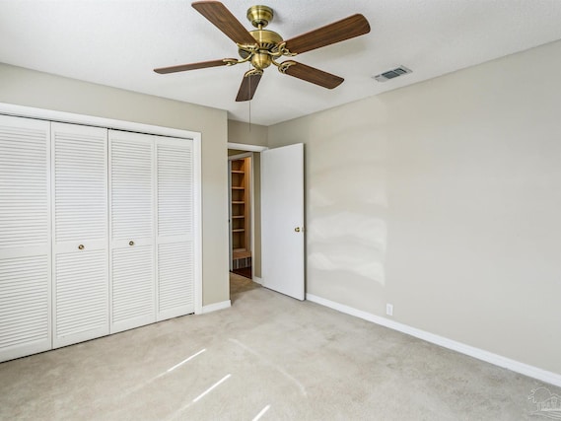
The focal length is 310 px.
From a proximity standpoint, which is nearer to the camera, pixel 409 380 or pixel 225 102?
pixel 409 380

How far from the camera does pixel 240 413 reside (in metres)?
1.94

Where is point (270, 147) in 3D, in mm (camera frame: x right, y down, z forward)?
(-159, -964, 4739)

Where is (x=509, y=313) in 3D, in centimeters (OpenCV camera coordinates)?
(181, 81, 254)

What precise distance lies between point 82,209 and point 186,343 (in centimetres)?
161

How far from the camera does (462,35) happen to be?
7.24 feet

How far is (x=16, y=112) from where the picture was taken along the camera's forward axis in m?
2.51

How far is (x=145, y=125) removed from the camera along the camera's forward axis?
10.5 feet

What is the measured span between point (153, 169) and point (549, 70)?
11.5ft

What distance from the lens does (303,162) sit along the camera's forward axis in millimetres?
4109

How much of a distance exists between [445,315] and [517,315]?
21.3 inches

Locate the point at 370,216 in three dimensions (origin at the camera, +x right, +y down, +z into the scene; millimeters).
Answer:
(983, 64, 3477)

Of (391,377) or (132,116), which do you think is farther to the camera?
(132,116)

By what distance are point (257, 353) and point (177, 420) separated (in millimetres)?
948

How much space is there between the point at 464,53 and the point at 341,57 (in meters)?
0.94

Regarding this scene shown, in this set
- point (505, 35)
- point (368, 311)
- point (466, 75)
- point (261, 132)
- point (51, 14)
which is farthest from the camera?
point (261, 132)

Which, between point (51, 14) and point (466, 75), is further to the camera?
point (466, 75)

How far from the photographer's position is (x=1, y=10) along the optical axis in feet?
5.86

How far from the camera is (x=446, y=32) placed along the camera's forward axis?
2149 mm

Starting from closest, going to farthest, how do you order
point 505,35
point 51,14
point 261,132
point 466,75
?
1. point 51,14
2. point 505,35
3. point 466,75
4. point 261,132

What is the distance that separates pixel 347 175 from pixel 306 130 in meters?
0.94

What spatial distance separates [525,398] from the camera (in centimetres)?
216

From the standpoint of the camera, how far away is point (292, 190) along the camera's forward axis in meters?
4.21
